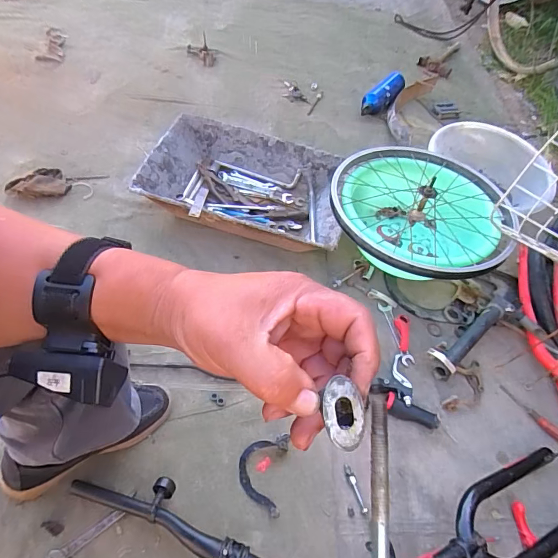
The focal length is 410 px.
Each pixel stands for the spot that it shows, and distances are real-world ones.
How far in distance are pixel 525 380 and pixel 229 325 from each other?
0.838m

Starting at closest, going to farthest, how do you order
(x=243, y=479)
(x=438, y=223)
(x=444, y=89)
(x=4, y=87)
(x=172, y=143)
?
(x=243, y=479) → (x=438, y=223) → (x=172, y=143) → (x=4, y=87) → (x=444, y=89)

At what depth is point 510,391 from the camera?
83.7 cm

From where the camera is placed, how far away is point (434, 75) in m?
1.406

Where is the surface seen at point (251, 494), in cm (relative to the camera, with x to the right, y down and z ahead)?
(-4.5, 35.9, 68.3)

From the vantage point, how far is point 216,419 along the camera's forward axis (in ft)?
2.466

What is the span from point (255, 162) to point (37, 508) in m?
0.864

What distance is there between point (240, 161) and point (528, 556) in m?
1.003

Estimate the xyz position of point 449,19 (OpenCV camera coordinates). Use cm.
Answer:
(68.4, -104.0, 164.5)

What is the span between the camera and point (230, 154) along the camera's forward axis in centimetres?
109.8

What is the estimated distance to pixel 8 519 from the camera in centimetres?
60.9

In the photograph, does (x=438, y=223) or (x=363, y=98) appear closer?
(x=438, y=223)

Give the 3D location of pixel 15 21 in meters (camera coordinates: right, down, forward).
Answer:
(-0.904, -0.883, 1.409)

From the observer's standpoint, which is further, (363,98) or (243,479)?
(363,98)

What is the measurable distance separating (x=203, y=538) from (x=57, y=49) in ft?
4.919

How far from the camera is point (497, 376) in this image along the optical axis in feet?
2.771

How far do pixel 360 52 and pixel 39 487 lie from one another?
1543mm

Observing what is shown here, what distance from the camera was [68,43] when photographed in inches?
53.53

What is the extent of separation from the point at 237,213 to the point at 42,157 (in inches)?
21.42

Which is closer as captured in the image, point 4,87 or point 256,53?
point 4,87

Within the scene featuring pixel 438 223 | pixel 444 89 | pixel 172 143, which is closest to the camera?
pixel 438 223

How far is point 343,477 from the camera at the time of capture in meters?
0.708

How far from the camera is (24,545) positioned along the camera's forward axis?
592mm
